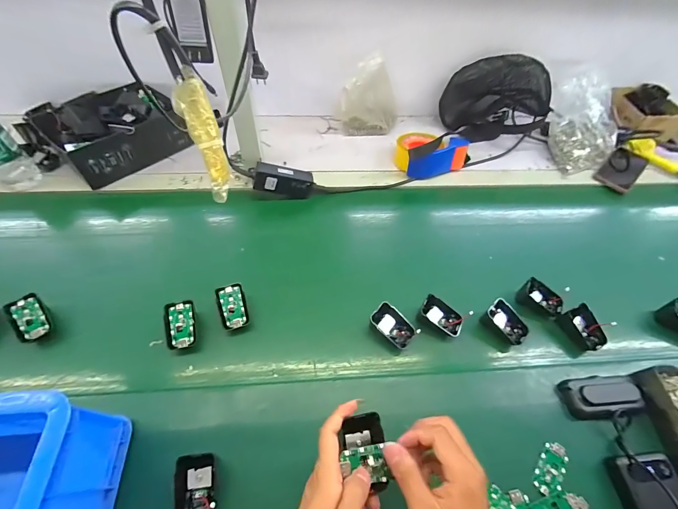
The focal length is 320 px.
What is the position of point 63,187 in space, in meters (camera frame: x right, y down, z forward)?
(-0.620, -0.151, 0.719)

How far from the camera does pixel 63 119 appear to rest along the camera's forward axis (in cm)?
64.0

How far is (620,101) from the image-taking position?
2.791 feet

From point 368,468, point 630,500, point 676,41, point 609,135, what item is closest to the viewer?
point 368,468

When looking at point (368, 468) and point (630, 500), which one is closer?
point (368, 468)

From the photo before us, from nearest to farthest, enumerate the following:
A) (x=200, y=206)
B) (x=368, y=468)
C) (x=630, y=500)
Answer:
1. (x=368, y=468)
2. (x=630, y=500)
3. (x=200, y=206)

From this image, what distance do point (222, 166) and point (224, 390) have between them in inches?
14.07

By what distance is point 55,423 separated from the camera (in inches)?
11.33

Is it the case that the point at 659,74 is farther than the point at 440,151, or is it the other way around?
the point at 659,74

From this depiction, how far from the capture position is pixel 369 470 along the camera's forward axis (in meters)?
0.305

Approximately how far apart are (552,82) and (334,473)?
0.869 metres

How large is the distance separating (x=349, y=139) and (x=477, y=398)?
62.8 cm

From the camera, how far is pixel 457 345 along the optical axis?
20.50 inches

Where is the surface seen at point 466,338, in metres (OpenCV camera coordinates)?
(0.207, 0.137, 0.520)

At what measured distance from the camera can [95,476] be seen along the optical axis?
0.346 metres

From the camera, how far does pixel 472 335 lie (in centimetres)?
52.3

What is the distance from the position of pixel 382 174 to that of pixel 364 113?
0.552ft

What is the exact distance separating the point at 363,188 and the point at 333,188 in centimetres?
6.7

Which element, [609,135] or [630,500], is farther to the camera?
[609,135]

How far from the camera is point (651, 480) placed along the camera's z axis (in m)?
0.383

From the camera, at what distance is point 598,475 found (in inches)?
16.52

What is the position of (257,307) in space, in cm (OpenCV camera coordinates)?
(-19.1, 12.4, 74.6)

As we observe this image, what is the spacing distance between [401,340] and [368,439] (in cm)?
18.5
